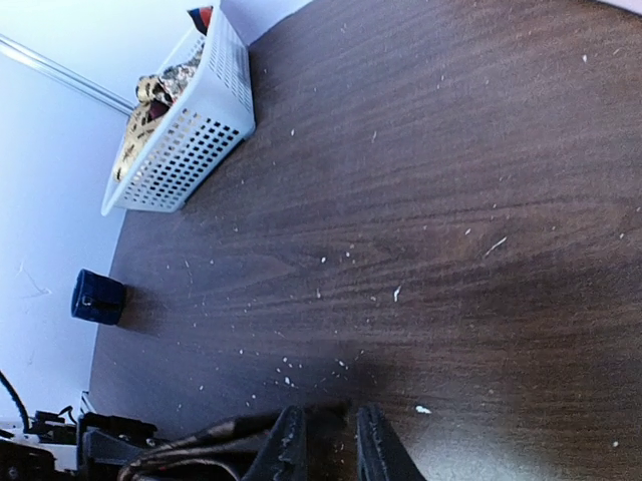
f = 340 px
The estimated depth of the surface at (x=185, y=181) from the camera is 41 cm.
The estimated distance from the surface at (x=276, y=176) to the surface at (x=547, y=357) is 27 cm.
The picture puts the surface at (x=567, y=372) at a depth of 12 cm.
